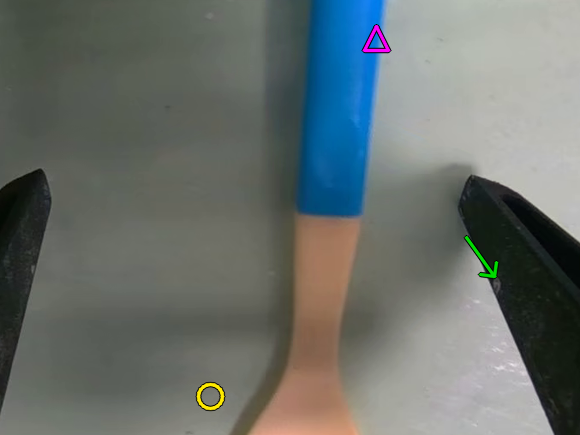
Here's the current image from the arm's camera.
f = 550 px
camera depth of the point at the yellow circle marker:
139 mm.
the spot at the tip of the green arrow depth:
116 mm.
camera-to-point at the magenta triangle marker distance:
113 mm.
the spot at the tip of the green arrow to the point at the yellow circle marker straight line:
73 mm.
